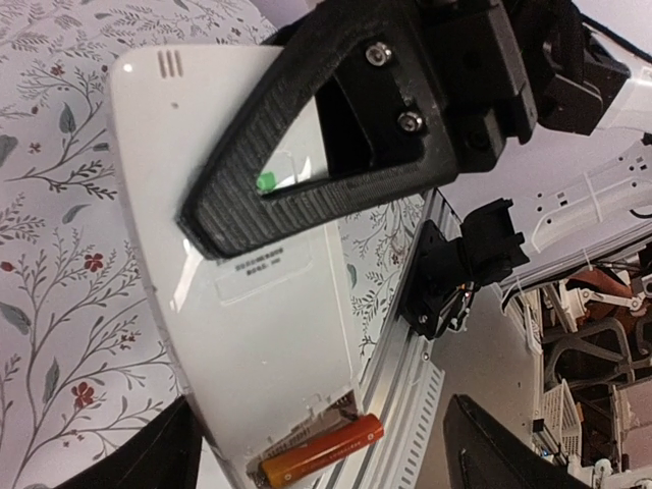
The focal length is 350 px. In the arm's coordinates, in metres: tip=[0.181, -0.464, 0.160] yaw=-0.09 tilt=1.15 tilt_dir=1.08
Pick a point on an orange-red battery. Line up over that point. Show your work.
Orange-red battery: at (300, 463)
Going straight down, the gripper lands at: (312, 419)
Error right in the picture ~ 0.000 m
Error up in the picture ~ -0.015 m
Picture right, in the arm's axes = (cos(yaw), sin(yaw)) = (cos(-0.09), sin(-0.09)) = (0.996, -0.090)
Picture up, in the arm's axes = (-sin(yaw), cos(yaw)) = (0.090, 0.996)
Move = error right * picture right + error up * picture up = 0.000 * (0.996, -0.090) + (-0.015) * (0.090, 0.996) = (-0.001, -0.015) m
Target = tip + move = (0.181, -0.464) + (-0.001, -0.015) = (0.180, -0.479) m
Distance to move = sqrt((-0.001)**2 + (-0.015)**2) = 0.015 m
Already lined up (within 0.02 m)? 0.015 < 0.02, so yes
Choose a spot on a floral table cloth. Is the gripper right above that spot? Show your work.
Floral table cloth: at (87, 374)
Going straight down, the gripper lands at: (312, 419)
Error right in the picture ~ -0.056 m
Error up in the picture ~ 0.014 m
Picture right, in the arm's axes = (cos(yaw), sin(yaw)) = (cos(-0.09), sin(-0.09)) = (0.996, -0.090)
Picture up, in the arm's axes = (-sin(yaw), cos(yaw)) = (0.090, 0.996)
Move = error right * picture right + error up * picture up = -0.056 * (0.996, -0.090) + 0.014 * (0.090, 0.996) = (-0.055, 0.019) m
Target = tip + move = (0.181, -0.464) + (-0.055, 0.019) = (0.126, -0.445) m
Distance to move = sqrt((-0.055)**2 + 0.019**2) = 0.058 m
Lined up (within 0.02 m)? 0.058 >= 0.02, so no
